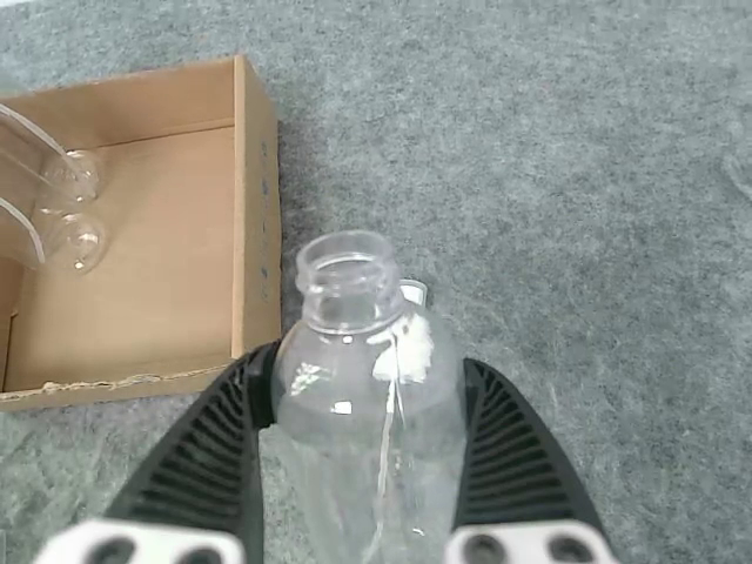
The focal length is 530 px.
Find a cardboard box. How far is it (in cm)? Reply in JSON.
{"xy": [181, 294], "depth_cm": 29.2}
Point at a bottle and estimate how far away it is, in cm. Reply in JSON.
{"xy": [369, 376], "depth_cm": 11.7}
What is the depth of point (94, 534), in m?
0.073
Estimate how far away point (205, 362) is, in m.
0.278
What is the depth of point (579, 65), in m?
0.315
